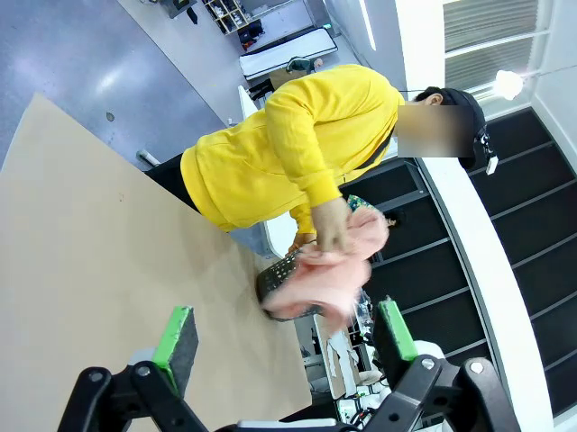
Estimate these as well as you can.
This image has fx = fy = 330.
<question>What's nearer the camera in this picture, the spot at pixel (443, 50) or the spot at pixel (247, 214)?</question>
<answer>The spot at pixel (247, 214).</answer>
<question>What's the depth of the spot at pixel (359, 406) in this frame, in m? A rough figure will do.</question>
<answer>About 1.9m.</answer>
<question>In terms of distance from the camera, does the spot at pixel (225, 379) exceed the spot at pixel (59, 130)?</question>
<answer>Yes.</answer>
<question>Less than 2m between the lens and the spot at pixel (561, 130)?</question>
<answer>No.</answer>
<question>i need the depth for the spot at pixel (362, 397)
[m] A rough figure will do.</question>
<answer>About 1.9m.</answer>
